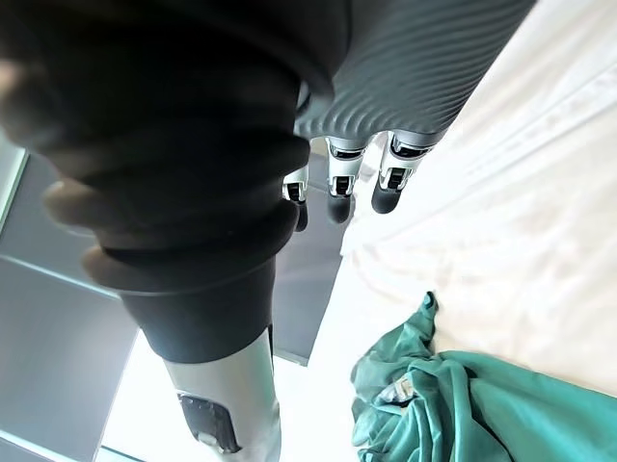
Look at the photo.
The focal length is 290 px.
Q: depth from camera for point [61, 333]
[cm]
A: roughly 162.1 centimetres
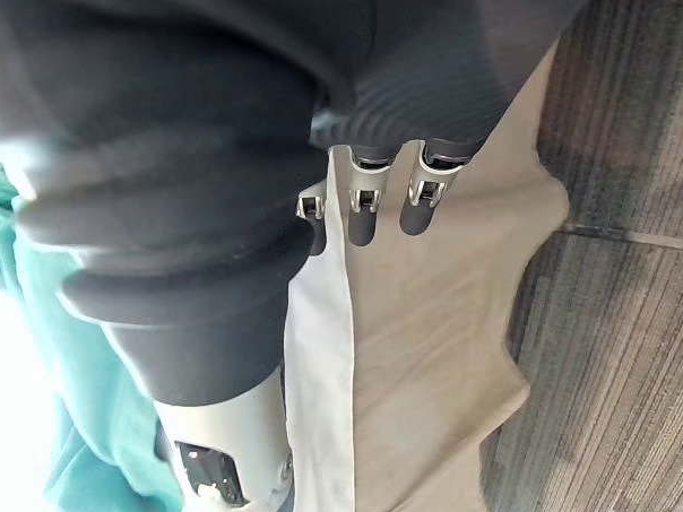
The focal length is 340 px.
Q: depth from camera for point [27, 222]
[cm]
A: roughly 5.1 centimetres
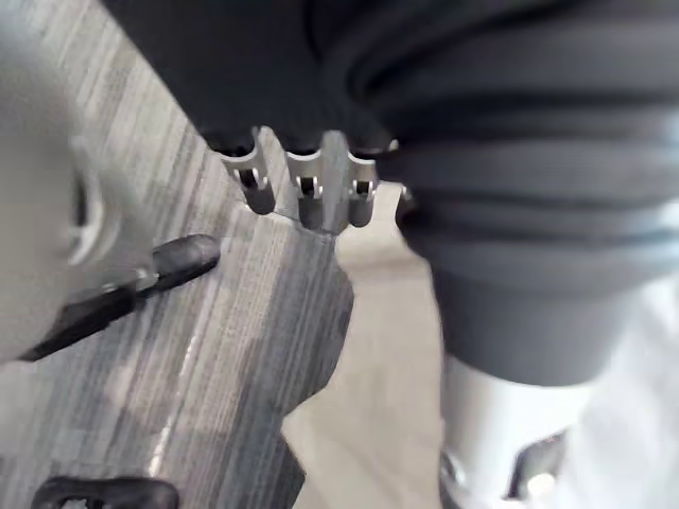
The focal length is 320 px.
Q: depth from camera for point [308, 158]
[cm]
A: roughly 14.4 centimetres
